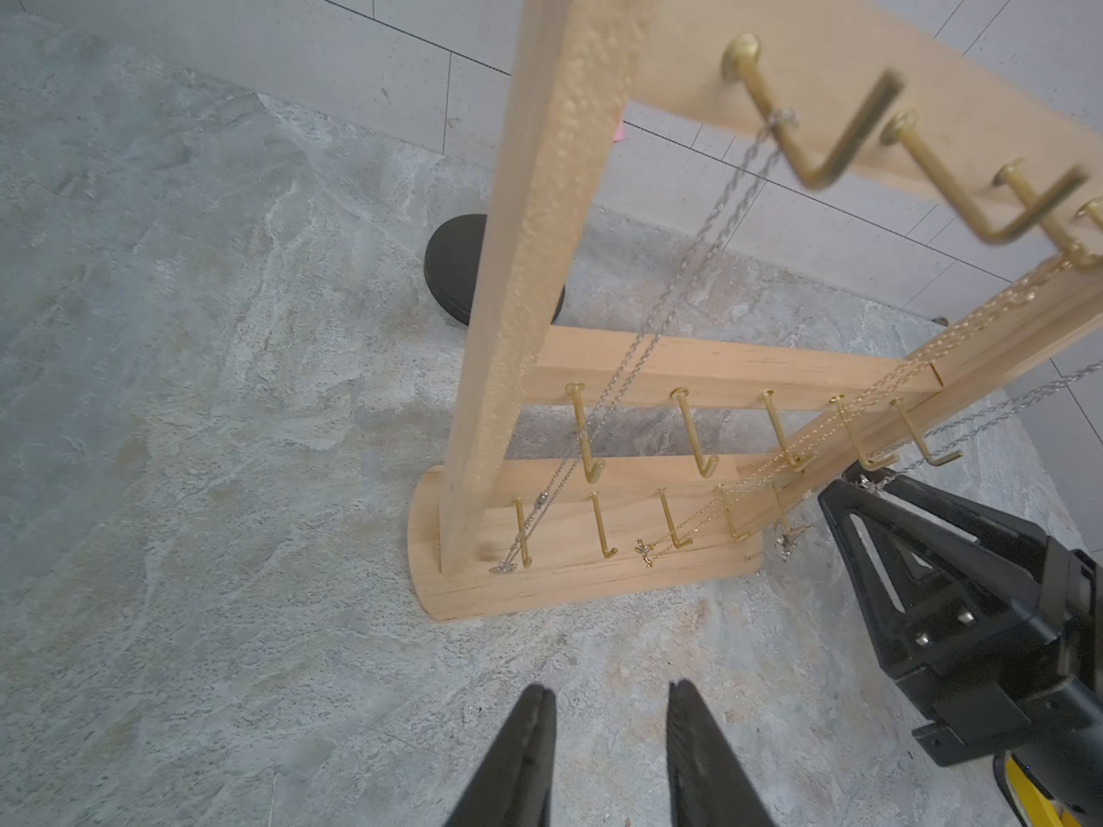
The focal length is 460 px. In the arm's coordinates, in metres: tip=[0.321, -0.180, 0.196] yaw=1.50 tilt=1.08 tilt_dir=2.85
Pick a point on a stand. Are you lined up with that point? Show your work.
Stand: pixel (542, 215)
Going straight down, the gripper lands at: (477, 727)
Offset right in the image ≈ -0.033 m, ignoring height (the point only appears right of the landing spot because of the viewpoint)
Offset up in the image ≈ 0.068 m
Image right, in the arm's axes = (cos(yaw), sin(yaw)) = (cos(1.50), sin(1.50)) = (0.071, 0.997)
Image up, in the arm's axes = (-sin(yaw), cos(yaw)) = (-0.997, 0.071)
Move = offset right × image right + offset up × image up = -0.033 × (0.071, 0.997) + 0.068 × (-0.997, 0.071) = (-0.070, -0.028) m
New position = tip + move = (0.321, -0.180) + (-0.070, -0.028) = (0.251, -0.208) m
Distance to move = √((-0.070)² + (-0.028)²) = 0.075 m
Lined up (within 0.02 m)? 0.075 ≥ 0.02, so no
